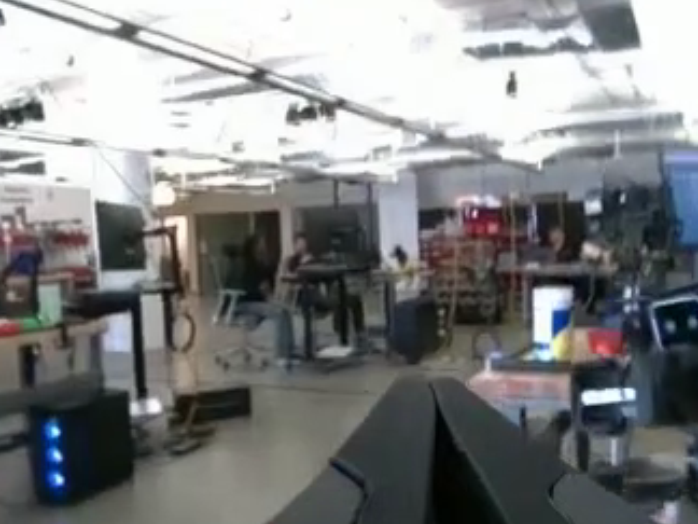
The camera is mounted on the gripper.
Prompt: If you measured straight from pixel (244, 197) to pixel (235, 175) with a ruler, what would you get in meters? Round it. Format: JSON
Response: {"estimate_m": 0.2}

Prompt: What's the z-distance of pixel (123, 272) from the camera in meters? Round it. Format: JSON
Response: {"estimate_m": 4.2}

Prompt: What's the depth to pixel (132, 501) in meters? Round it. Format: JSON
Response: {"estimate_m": 3.5}

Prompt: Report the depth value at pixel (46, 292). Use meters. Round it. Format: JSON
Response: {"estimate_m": 3.8}

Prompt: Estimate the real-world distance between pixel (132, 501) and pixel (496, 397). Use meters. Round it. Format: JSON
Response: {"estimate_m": 2.3}

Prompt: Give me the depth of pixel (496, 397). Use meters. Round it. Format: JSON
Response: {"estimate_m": 1.9}

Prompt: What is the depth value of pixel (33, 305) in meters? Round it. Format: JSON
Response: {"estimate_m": 3.8}

